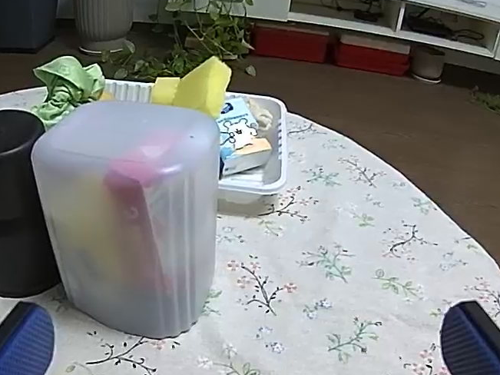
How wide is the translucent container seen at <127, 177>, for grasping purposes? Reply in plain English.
About 10.6 cm, judging by the image.
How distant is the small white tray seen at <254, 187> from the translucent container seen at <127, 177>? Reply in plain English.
Around 17.6 cm, point to point.
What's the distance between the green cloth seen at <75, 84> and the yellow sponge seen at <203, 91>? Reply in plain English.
Just about 13.5 cm.
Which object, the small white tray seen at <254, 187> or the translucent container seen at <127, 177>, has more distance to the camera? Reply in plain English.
I'd go with the small white tray.
